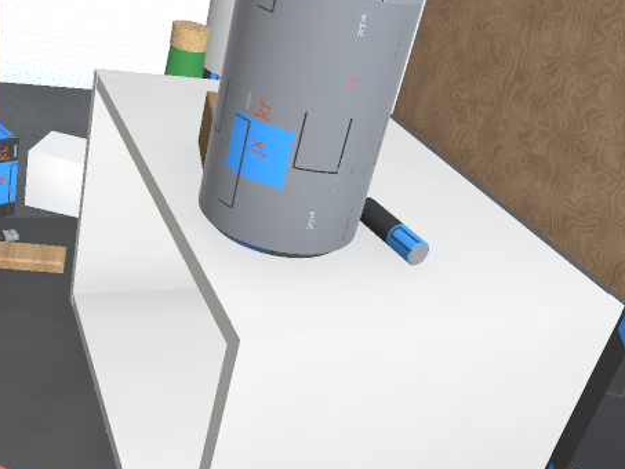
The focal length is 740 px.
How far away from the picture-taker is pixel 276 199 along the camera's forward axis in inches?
13.57

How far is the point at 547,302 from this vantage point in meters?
0.39

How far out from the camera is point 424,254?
38.9 centimetres

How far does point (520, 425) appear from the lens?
1.388 ft

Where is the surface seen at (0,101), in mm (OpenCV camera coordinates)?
(-398, -171, 960)

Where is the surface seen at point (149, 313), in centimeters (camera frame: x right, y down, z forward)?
(-13.4, 6.5, 62.1)

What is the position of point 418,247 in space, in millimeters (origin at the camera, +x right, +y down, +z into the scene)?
(55, 7, 384)

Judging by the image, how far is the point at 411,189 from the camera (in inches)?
18.94

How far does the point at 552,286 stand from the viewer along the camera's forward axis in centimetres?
40.6

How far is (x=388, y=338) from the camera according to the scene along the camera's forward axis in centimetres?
33.6

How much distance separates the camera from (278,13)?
1.019 ft

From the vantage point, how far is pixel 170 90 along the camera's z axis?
0.54 m
